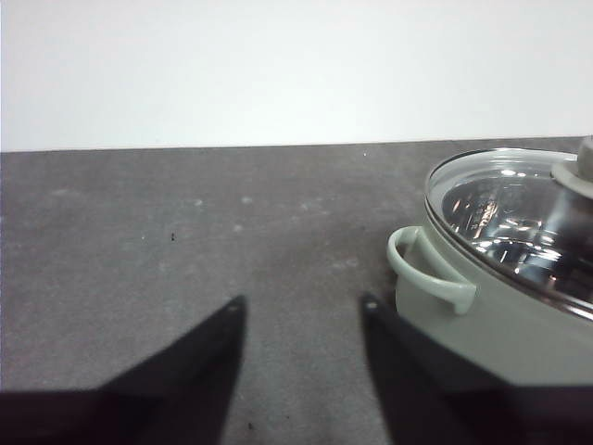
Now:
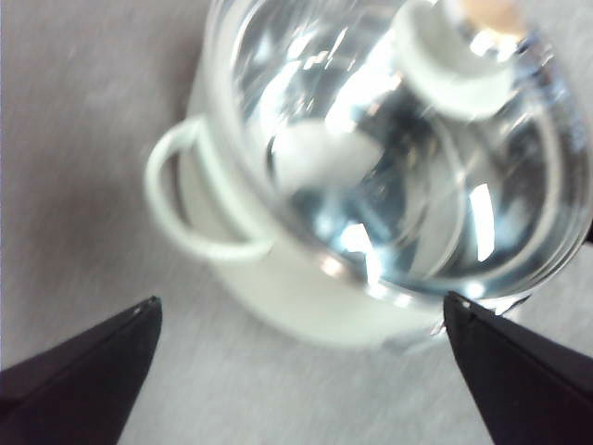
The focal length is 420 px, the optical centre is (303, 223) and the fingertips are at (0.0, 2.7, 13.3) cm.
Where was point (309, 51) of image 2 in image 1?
[497, 236]
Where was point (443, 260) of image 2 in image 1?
out of view
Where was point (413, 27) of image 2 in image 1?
[570, 172]
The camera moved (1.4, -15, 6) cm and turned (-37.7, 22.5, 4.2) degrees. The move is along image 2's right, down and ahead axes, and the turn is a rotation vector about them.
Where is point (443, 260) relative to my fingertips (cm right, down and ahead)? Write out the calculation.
Match in image 1: out of view, so can't triangulate
Estimated depth ≈ 30.5 cm
Right of the camera = (x - centre x) × depth / focal length = (443 - 303) × 30.5 / 420 = 10.2 cm
Down from the camera = (y - centre y) × depth / focal length = (260 - 223) × 30.5 / 420 = 2.7 cm
From the fingertips = (right, down, depth) - fingertips = (10.2, 2.7, 30.5) - (0.0, 2.7, 13.3) = (10.2, 0.0, 17.2) cm
Between the fingers? no
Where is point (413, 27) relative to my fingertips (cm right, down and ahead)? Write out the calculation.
Match in image 1: (570, 172)
Lens distortion: small
With the camera's turn undone = (570, 172) rotated by (37.7, -22.5, -4.2) degrees = (409, -168)
Shift in y = -168 - 27 = -195 px
Pixels from centre = -168 - 223 = -391 px
Depth = (focal length × move down - pixels from centre × move ahead) / shift = (420 × (-15) - (-391) × 6) / (-195) = (-6300 - (-2346)) / (-195) = -3954 / (-195) = 20.3 cm
Right of the camera = (x - centre x) × depth / focal length = (413 - 303) × 20.3 / 420 = 5.3 cm
Down from the camera = (y - centre y) × depth / focal length = (27 - 223) × 20.3 / 420 = -9.5 cm
From the fingertips = (right, down, depth) - fingertips = (5.3, -9.5, 20.3) - (0.0, 2.7, 13.3) = (5.3, -12.2, 7.0) cm
Between the fingers? no
